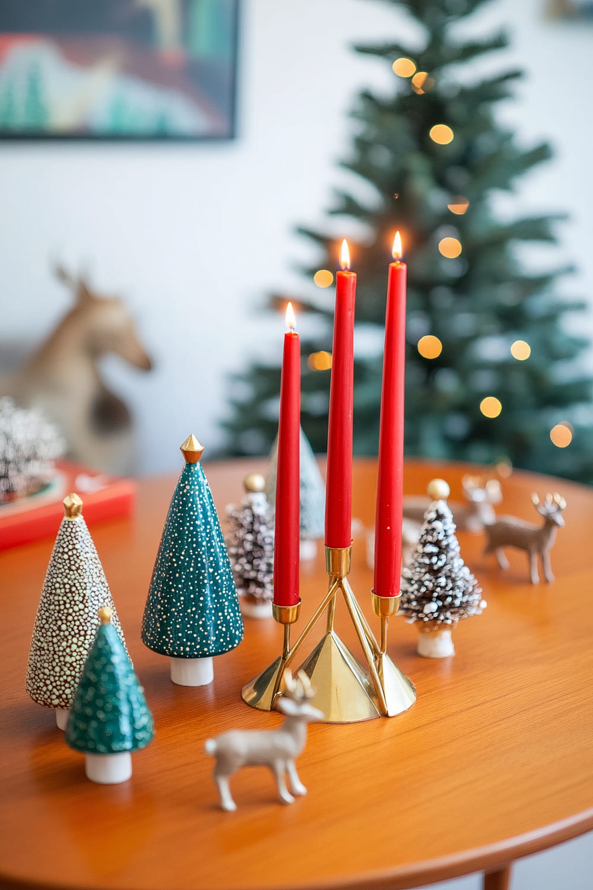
> How long is the red taper candle at (392, 438), measured along its longest visible side? Measure in m. No need to be exact.
approximately 0.27 meters
> Can u tell how long the snow-dusted pine cone tree at (438, 583) is
Measure in m. No need to be exact.
approximately 0.14 meters
> How far does the white reindeer figurine at (268, 742) lie from the point of view of this shot? Measure in m. No need to be exact.
approximately 0.96 meters
> Next: overall length of the teal ceramic tree at (192, 581). Measure in m. No need to be exact.
approximately 0.19 meters
